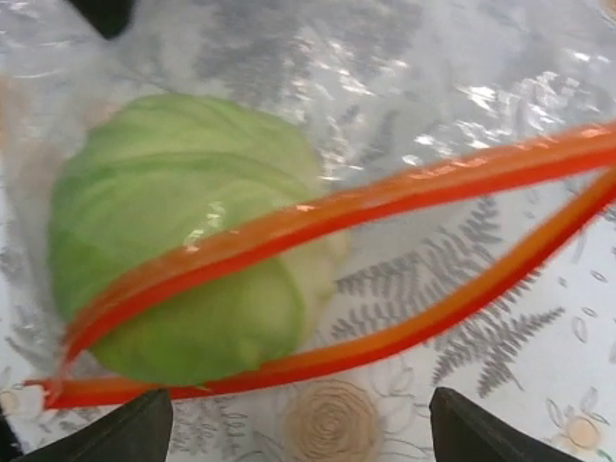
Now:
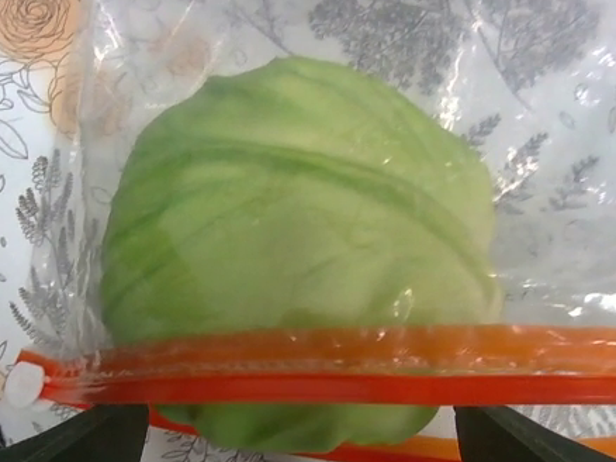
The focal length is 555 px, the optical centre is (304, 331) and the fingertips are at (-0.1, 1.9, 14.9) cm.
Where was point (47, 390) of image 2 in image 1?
[48, 402]
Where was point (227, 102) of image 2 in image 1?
[99, 140]
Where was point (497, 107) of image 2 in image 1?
[352, 100]
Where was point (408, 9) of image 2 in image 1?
[268, 42]
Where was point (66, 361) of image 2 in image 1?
[55, 372]
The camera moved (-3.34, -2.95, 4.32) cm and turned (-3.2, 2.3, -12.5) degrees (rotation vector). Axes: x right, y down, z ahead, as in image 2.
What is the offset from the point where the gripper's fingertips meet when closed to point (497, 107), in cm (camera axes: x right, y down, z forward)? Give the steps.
Match in image 1: (352, 100)
Lens distortion: small
With the camera's turn undone = (352, 100) rotated by (3.2, -2.3, 12.5) degrees = (384, 78)
Shift in x = 384 - 497 = -113 px
Pixels from centre = 384 - 304 = 80 px
Depth = (focal length * move right - pixels from centre * move ahead) / shift = (555 * (-3.34) - 80 * 4.32) / (-113) = (-1853.7 - 345.6) / (-113) = -2199.3 / (-113) = 19.5 cm
Right of the camera = (x - centre x) * depth / focal length = (497 - 304) * 19.5 / 555 = 6.8 cm
Down from the camera = (y - centre y) * depth / focal length = (107 - 331) * 19.5 / 555 = -7.9 cm
From the fingertips = (right, down, depth) - fingertips = (6.8, -7.9, 19.5) - (-0.1, 1.9, 14.9) = (6.9, -9.8, 4.6) cm
Between the fingers? no
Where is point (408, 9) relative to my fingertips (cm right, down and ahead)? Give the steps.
Match in image 1: (268, 42)
Lens distortion: small
With the camera's turn undone = (268, 42) rotated by (3.2, -2.3, 12.5) degrees = (313, -2)
Shift in x = 313 - 408 = -95 px
Pixels from centre = 313 - 304 = 9 px
Depth = (focal length * move right - pixels from centre * move ahead) / shift = (555 * (-3.34) - 9 * 4.32) / (-95) = (-1853.7 - 38.88) / (-95) = -1892.58 / (-95) = 19.9 cm
Right of the camera: about 3.8 cm
Down from the camera: about -11.7 cm
From the fingertips = (right, down, depth) - fingertips = (3.8, -11.7, 19.9) - (-0.1, 1.9, 14.9) = (3.9, -13.6, 5.0) cm
Between the fingers? no
